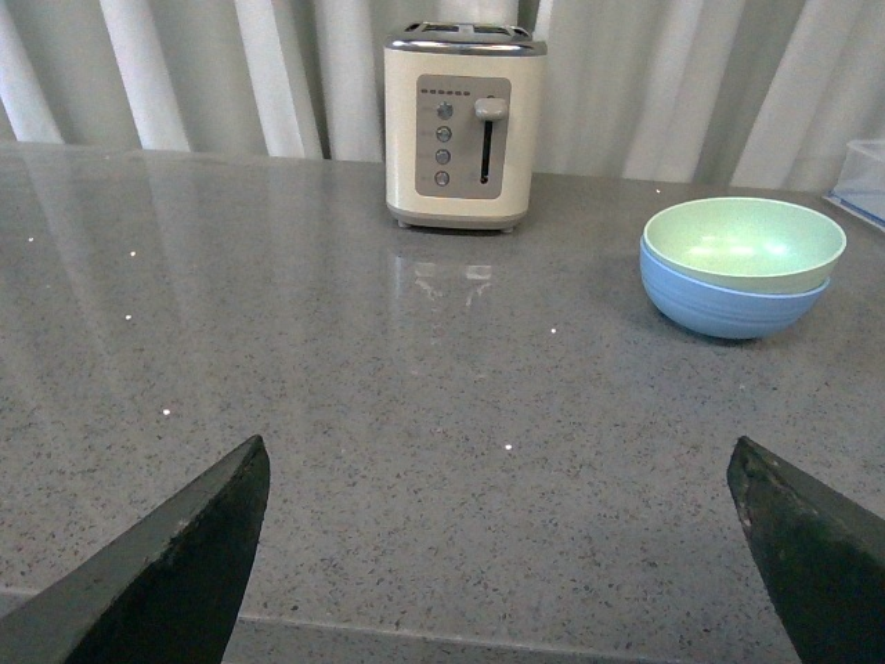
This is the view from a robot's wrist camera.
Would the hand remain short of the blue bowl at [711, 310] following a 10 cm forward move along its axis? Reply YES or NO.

YES

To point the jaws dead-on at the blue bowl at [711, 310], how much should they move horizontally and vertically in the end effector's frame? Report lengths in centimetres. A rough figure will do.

18 cm right; 11 cm down

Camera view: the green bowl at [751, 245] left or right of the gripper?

right

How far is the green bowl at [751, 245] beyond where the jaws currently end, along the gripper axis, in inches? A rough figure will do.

14 in

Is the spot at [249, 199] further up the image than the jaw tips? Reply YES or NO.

YES

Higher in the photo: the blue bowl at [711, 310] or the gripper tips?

the blue bowl at [711, 310]

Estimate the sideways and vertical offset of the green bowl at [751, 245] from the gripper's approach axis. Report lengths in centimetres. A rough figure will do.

25 cm right; 9 cm down

